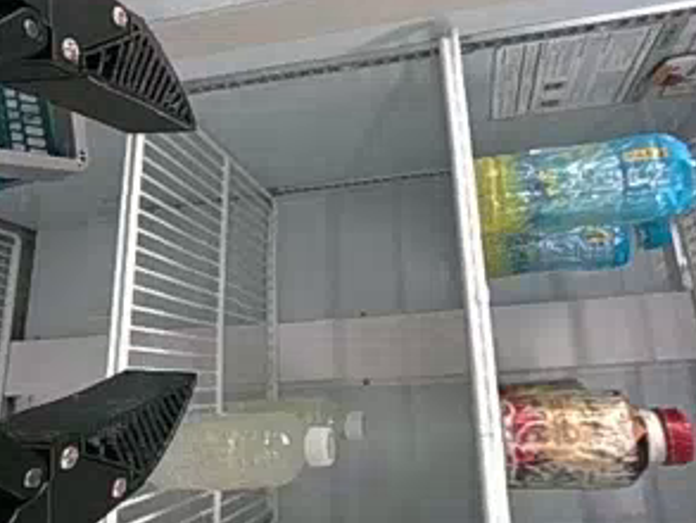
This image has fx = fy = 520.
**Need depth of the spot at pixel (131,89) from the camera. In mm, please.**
Measured from the camera, the spot at pixel (131,89) is 139 mm away.

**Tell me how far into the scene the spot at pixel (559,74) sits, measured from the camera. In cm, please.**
From the viewpoint of this photo, the spot at pixel (559,74) is 49.1 cm away.

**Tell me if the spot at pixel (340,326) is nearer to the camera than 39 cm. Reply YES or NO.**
NO.

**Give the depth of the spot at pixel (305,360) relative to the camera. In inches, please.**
Relative to the camera, the spot at pixel (305,360) sits at a depth of 28.5 in.

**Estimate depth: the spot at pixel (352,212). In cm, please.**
The camera sees the spot at pixel (352,212) at a depth of 77.5 cm.

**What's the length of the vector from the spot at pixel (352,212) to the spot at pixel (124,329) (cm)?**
A string stretched from the spot at pixel (352,212) to the spot at pixel (124,329) would measure 42.1 cm.

